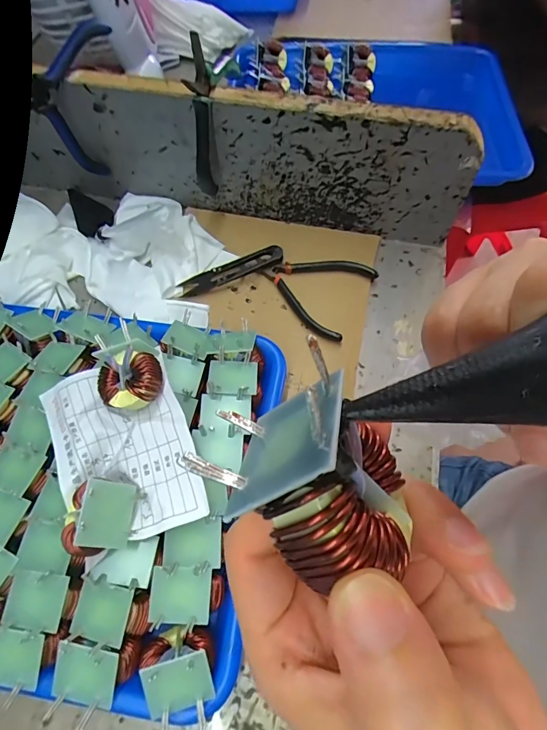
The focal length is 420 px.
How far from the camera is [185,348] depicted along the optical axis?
31.4 cm

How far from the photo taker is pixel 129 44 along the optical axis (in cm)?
45.1

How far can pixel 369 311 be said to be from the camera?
0.389 meters

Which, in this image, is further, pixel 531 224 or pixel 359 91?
pixel 531 224

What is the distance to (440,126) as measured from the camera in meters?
0.317

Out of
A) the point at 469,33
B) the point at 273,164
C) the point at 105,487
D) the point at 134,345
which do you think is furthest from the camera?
the point at 469,33

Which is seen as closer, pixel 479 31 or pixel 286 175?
pixel 286 175

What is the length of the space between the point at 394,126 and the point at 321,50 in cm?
28.9

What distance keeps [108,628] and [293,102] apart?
0.385 metres

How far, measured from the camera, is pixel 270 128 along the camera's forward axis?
0.347m

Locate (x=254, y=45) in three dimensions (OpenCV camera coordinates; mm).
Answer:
(-24, -398, 519)

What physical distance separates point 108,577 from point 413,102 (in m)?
0.640

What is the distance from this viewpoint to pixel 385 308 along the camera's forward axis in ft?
1.276

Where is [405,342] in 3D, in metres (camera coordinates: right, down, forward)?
(0.118, -0.021, 0.373)

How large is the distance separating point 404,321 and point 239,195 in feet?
0.671

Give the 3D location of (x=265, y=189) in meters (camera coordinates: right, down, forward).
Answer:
(-0.008, -0.170, 0.405)

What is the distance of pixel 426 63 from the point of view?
0.529 meters

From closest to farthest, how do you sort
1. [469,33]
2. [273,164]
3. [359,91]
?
[273,164] → [359,91] → [469,33]

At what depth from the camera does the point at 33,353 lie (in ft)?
1.092

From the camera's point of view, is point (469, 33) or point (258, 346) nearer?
point (258, 346)

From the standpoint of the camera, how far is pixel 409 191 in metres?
0.371

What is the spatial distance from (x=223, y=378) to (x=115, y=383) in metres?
0.074

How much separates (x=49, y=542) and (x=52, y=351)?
13.8 centimetres
